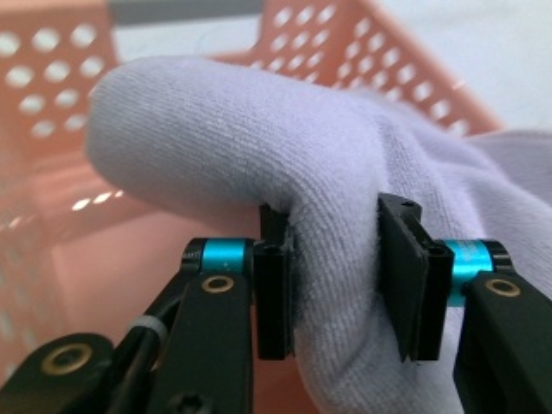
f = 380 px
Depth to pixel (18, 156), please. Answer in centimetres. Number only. 19.5
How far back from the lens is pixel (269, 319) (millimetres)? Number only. 78
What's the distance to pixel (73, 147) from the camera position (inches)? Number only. 8.5
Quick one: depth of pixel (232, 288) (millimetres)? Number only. 70
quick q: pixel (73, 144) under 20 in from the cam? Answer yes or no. Yes
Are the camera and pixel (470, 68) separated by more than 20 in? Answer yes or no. No
